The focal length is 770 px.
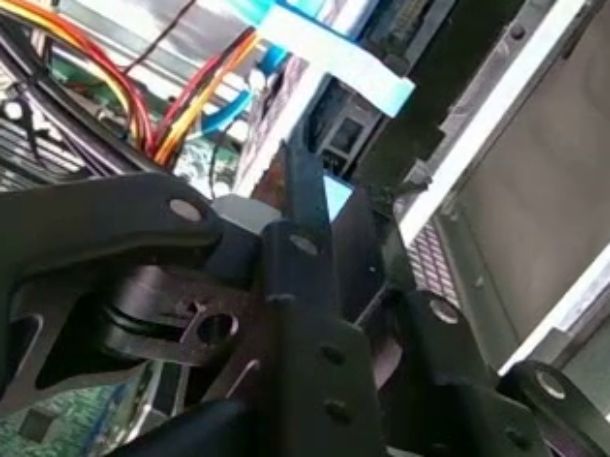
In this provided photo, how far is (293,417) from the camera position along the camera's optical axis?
0.08 meters

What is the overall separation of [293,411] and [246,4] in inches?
3.99

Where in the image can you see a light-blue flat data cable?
(289, 30)

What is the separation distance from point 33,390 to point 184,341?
0.02 m

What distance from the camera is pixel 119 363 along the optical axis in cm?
10.6

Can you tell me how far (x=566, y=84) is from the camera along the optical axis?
29.5cm

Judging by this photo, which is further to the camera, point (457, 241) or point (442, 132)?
point (457, 241)

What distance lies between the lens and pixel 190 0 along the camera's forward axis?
31.5 centimetres

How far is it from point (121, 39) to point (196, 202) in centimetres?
23.4

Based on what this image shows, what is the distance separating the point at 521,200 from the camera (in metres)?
0.29

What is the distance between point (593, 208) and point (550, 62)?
10.0 centimetres

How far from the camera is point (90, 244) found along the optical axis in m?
0.09

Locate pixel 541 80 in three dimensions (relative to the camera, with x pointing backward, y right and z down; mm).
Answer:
(-322, 97, -61)

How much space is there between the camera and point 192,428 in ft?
0.26

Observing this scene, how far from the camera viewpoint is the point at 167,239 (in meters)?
0.10

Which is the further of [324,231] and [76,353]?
[324,231]

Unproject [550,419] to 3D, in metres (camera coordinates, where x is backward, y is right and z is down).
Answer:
(-0.112, 0.036, 0.028)

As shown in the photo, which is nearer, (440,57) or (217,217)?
(217,217)
